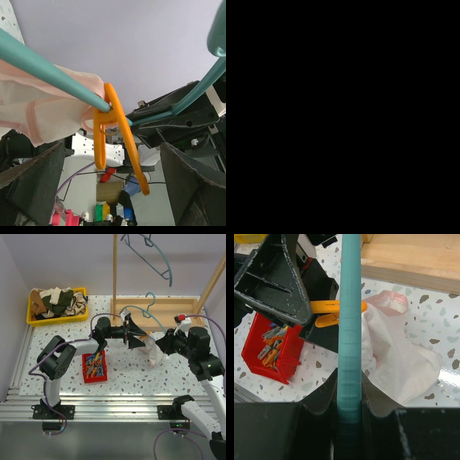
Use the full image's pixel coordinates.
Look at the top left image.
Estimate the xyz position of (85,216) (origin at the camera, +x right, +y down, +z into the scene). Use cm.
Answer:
(-17.2, 63.7, 112.3)

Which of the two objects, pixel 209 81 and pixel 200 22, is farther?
pixel 200 22

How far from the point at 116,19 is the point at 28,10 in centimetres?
23.9

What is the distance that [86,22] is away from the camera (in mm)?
533

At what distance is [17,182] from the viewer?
0.264 feet

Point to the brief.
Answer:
[22,106]

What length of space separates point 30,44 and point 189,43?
0.50m

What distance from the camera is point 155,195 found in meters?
2.62

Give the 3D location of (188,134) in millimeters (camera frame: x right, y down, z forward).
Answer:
(108, 31, 254)

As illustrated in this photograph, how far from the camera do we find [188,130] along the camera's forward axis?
24.0 centimetres

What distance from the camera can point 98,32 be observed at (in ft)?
1.82

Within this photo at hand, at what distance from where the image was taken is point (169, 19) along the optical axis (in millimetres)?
523

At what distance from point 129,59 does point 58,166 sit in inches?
21.46

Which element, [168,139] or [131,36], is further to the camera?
[131,36]

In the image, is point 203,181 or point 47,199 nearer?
point 203,181

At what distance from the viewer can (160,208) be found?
2530 mm

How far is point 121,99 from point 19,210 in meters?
0.69

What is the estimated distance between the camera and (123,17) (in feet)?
1.71

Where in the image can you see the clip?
[123, 126]

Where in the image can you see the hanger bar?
(35,66)
